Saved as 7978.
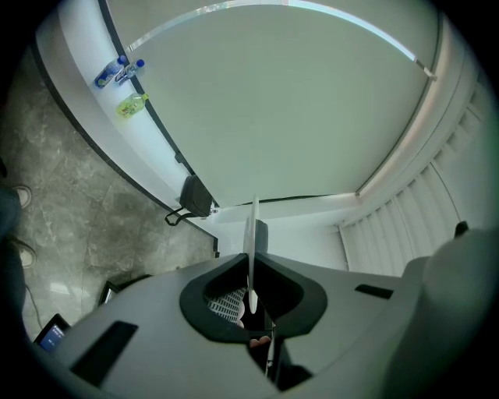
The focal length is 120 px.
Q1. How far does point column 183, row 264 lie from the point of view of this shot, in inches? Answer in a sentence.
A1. In camera coordinates, point column 183, row 264 has a depth of 50.0 inches.

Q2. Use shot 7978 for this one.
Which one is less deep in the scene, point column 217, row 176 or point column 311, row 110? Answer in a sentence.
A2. Of point column 311, row 110 and point column 217, row 176, the one nearer the lens is point column 311, row 110.

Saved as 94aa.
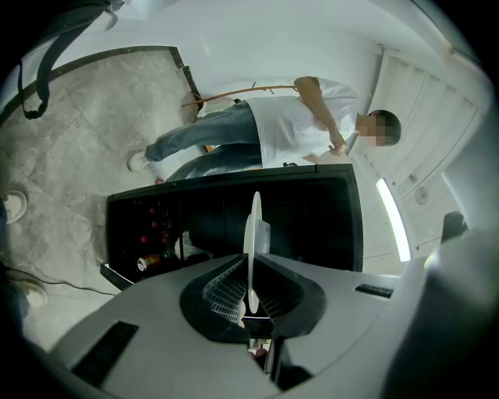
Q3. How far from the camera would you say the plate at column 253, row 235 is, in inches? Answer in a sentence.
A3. The scene depth at the plate at column 253, row 235 is 4.1 inches.

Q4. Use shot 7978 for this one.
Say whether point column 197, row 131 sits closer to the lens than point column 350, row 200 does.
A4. Yes.

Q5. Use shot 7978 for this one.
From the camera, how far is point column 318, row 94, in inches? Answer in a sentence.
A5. The distance between the lens and point column 318, row 94 is 18.7 inches.

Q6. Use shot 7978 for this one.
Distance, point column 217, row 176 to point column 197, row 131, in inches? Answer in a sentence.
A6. The Euclidean distance from point column 217, row 176 to point column 197, row 131 measures 17.7 inches.

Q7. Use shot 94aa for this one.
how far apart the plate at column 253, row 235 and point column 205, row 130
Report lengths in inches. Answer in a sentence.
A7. A straight line from the plate at column 253, row 235 to point column 205, row 130 would be 19.3 inches long.

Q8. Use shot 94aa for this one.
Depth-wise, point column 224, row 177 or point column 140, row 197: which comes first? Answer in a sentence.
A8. Depth-wise, of point column 224, row 177 and point column 140, row 197, the nearer is point column 224, row 177.

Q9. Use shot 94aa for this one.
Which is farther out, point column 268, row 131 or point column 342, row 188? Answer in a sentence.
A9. Between point column 342, row 188 and point column 268, row 131, the one that lies farther from the camera is point column 268, row 131.

